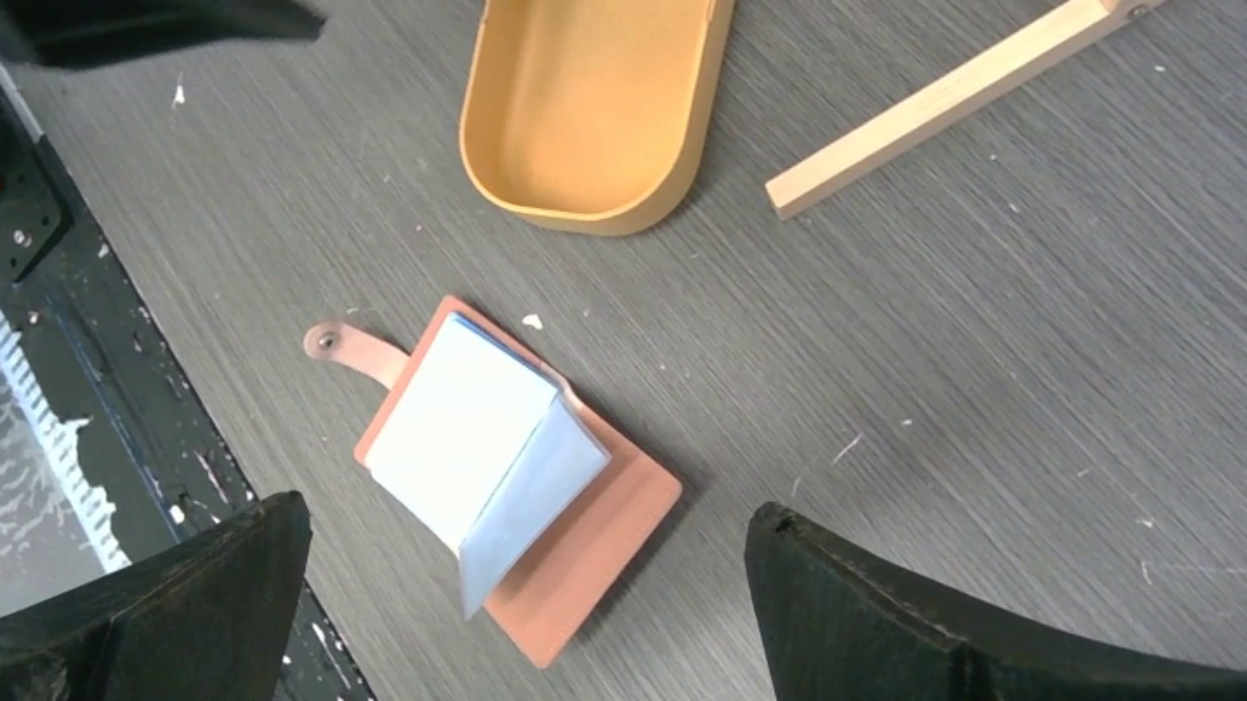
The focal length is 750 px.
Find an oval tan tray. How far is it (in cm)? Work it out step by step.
Location: (594, 70)
Edges: (470, 80), (707, 127)
Span in the image = √((707 − 470)² + (127 − 80)²) = 242 px
True span ≈ 11.0 cm
Distance from the camera = focal length × true span / span in the image = 750 × 11.0 / 242 = 34.1 cm
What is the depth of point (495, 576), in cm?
33.1
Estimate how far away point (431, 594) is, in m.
0.385
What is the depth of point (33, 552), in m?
0.499
